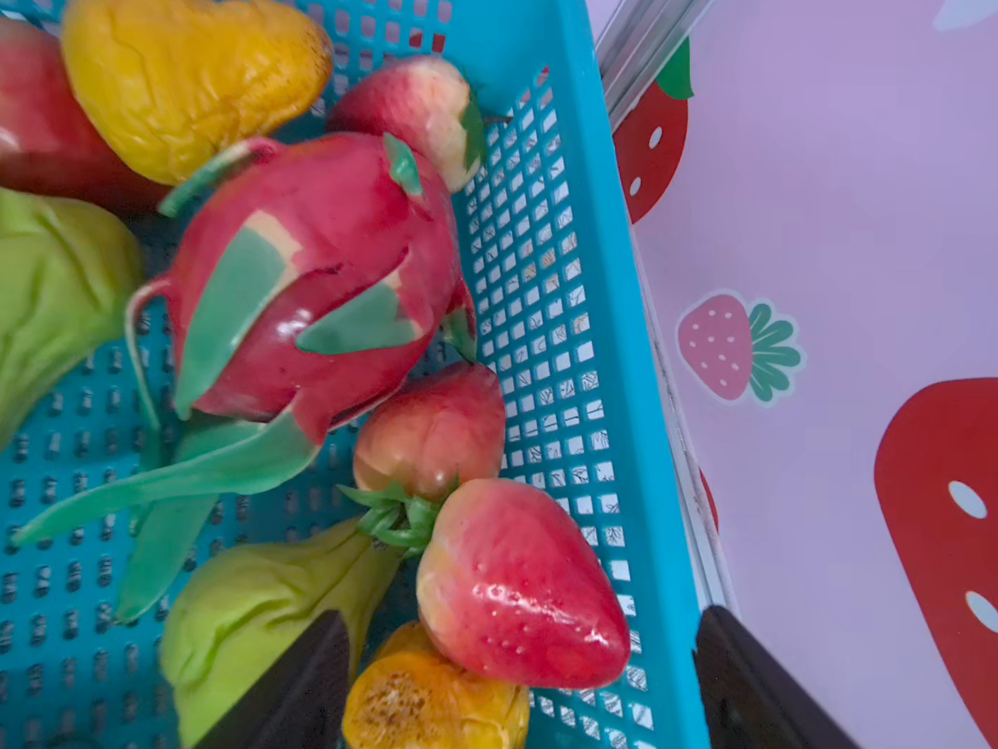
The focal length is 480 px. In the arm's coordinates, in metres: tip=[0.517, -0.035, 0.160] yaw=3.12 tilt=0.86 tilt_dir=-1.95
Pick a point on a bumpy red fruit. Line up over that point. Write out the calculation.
Bumpy red fruit: at (520, 611)
Going straight down, the gripper lands at: (439, 597)
Error right in the picture ≈ 0.022 m
Error up in the picture ≈ -0.004 m
Picture right, in the arm's axes = (cos(yaw), sin(yaw)) = (cos(3.12), sin(3.12)) = (-1.000, 0.022)
Picture up, in the arm's axes = (-sin(yaw), cos(yaw)) = (-0.022, -1.000)
Move = error right * picture right + error up * picture up = 0.022 * (-1.000, 0.022) + (-0.004) * (-0.022, -1.000) = (-0.022, 0.004) m
Target = tip + move = (0.517, -0.035) + (-0.022, 0.004) = (0.495, -0.031) m
Length of the move = sqrt((-0.022)^2 + 0.004^2) = 0.022 m
Lined up before moving (within 0.02 m)? 0.022 >= 0.02, so no
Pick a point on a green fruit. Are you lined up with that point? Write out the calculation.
Green fruit: at (255, 596)
Going straight down, the gripper lands at: (439, 597)
Error right in the picture ≈ -0.055 m
Error up in the picture ≈ 0.002 m
Picture right, in the arm's axes = (cos(yaw), sin(yaw)) = (cos(3.12), sin(3.12)) = (-1.000, 0.022)
Picture up, in the arm's axes = (-sin(yaw), cos(yaw)) = (-0.022, -1.000)
Move = error right * picture right + error up * picture up = -0.055 * (-1.000, 0.022) + 0.002 * (-0.022, -1.000) = (0.055, -0.003) m
Target = tip + move = (0.517, -0.035) + (0.055, -0.003) = (0.572, -0.038) m
Length of the move = sqrt(0.055^2 + (-0.003)^2) = 0.055 m
Lined up (within 0.02 m)? 0.055 >= 0.02, so no
